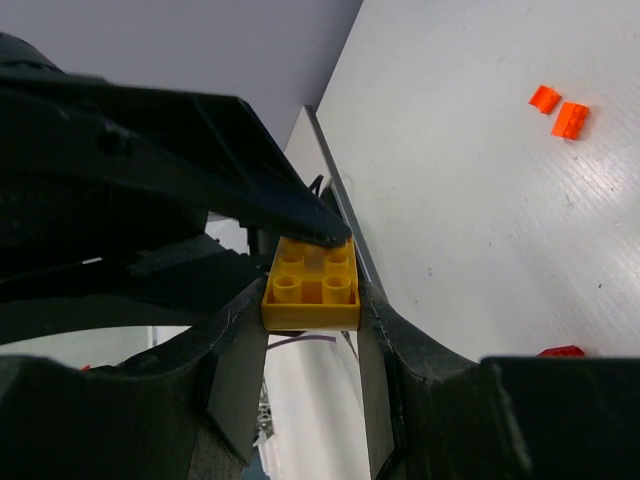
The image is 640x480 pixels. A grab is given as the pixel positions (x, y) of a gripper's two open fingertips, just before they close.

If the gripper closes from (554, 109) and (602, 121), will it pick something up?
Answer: Yes

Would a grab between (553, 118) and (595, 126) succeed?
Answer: Yes

